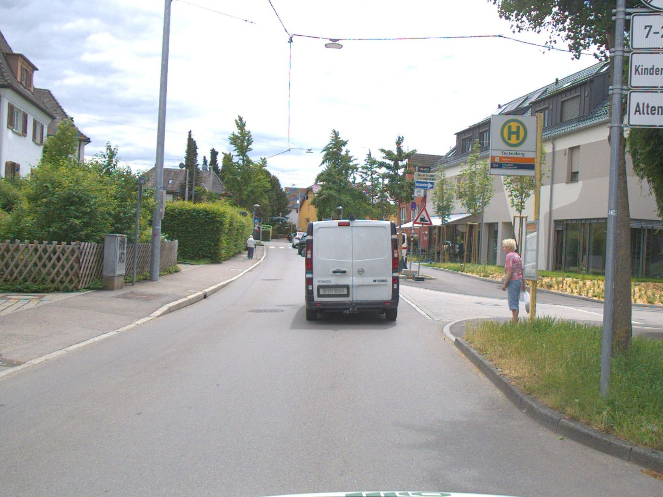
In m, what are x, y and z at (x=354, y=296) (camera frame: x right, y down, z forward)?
(0.42, 0.86, 12.46)

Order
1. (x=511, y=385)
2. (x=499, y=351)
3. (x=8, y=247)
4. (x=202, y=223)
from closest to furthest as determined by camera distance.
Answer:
1. (x=511, y=385)
2. (x=499, y=351)
3. (x=8, y=247)
4. (x=202, y=223)

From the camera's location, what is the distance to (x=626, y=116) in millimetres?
5908

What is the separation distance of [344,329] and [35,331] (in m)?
5.11

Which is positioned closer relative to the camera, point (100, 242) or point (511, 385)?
point (511, 385)

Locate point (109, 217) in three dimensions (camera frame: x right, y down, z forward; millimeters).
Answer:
(-5633, -760, 17296)

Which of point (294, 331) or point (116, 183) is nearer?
point (294, 331)

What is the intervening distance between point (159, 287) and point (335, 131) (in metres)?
59.7

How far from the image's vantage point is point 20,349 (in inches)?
377

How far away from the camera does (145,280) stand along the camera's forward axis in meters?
20.3

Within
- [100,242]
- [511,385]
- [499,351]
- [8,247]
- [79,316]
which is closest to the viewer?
[511,385]

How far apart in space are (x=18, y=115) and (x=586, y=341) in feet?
122

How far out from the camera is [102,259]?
17.0 meters

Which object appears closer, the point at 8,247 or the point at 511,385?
the point at 511,385

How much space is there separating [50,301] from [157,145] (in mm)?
7439

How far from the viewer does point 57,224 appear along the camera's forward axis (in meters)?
16.9

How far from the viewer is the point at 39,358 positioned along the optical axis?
8.96 meters

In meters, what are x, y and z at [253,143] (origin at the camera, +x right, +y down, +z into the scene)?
(-8.85, -11.37, 76.34)

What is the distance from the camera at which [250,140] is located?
75641 mm

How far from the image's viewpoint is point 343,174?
77.7m

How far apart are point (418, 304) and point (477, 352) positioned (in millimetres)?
8272

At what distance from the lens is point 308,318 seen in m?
13.1

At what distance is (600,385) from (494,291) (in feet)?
64.3
